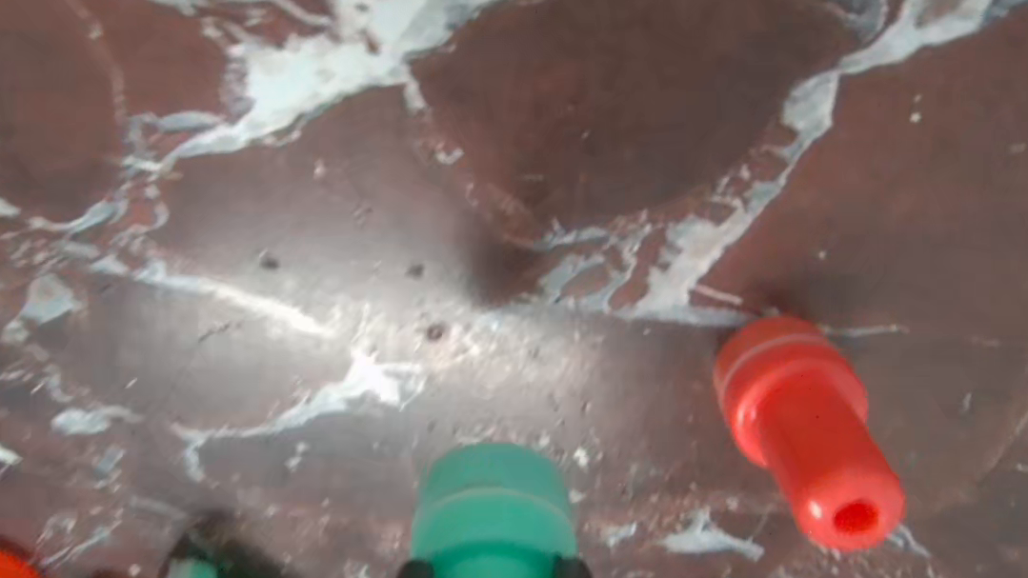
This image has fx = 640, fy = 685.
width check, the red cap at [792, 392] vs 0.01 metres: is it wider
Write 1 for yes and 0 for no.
1
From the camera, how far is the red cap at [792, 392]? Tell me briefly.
The depth of the red cap at [792, 392] is 4.8 inches.
